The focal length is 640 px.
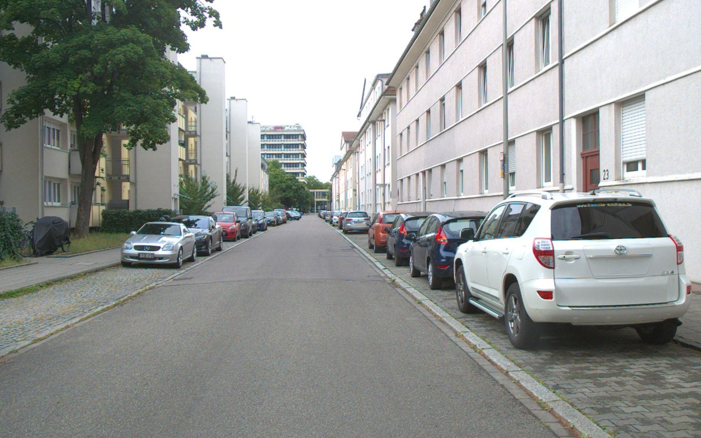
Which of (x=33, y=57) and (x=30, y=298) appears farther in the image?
(x=33, y=57)

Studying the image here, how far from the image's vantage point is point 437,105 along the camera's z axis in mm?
31116

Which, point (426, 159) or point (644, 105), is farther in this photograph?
point (426, 159)

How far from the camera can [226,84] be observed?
2627 inches

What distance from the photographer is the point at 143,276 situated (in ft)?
54.6

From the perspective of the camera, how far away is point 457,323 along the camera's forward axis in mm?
8719

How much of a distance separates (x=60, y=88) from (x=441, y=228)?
61.5ft

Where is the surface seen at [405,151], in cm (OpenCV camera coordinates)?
(362, -423, 4228)

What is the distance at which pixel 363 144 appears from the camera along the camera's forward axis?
76.6 meters

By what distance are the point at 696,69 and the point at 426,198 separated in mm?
25977

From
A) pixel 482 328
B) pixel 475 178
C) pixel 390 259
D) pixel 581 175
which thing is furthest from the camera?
pixel 475 178

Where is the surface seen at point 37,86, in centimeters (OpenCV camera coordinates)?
(-1218, -494, 2511)

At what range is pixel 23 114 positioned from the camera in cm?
2782

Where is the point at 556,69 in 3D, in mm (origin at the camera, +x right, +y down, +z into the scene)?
(5210, -3604, 16149)

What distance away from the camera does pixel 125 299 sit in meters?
12.3

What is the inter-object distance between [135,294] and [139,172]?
96.7 feet

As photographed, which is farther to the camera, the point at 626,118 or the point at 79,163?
the point at 79,163

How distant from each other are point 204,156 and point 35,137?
112 feet

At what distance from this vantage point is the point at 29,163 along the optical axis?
30.7 m

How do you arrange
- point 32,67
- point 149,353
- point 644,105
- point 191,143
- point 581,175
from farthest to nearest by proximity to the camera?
point 191,143
point 32,67
point 581,175
point 644,105
point 149,353

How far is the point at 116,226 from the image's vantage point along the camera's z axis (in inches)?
1407

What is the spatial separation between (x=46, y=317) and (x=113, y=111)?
1756cm

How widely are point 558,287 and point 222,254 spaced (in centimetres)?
1926
